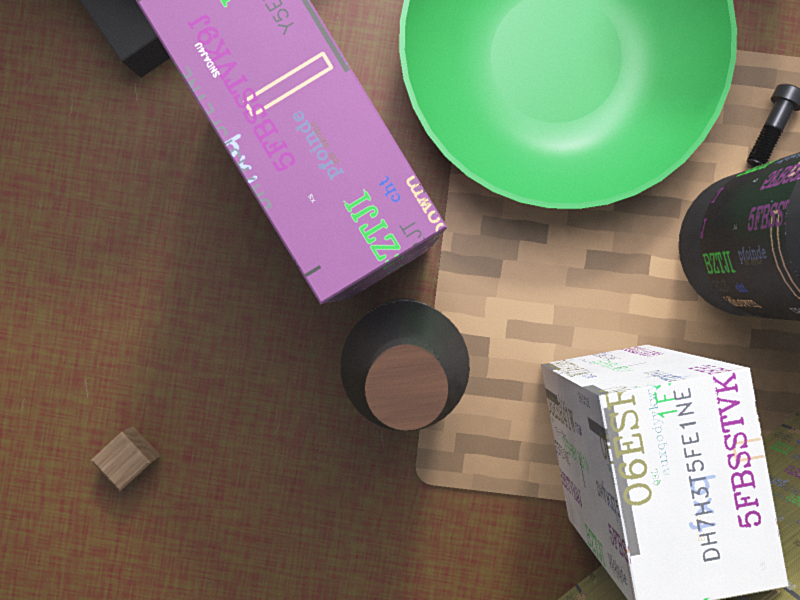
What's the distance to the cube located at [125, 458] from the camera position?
53.9 cm
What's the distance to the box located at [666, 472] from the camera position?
39.7 cm
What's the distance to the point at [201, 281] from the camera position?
56.3 cm
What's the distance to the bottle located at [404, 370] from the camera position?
33.0 cm
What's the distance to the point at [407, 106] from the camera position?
56.2 cm
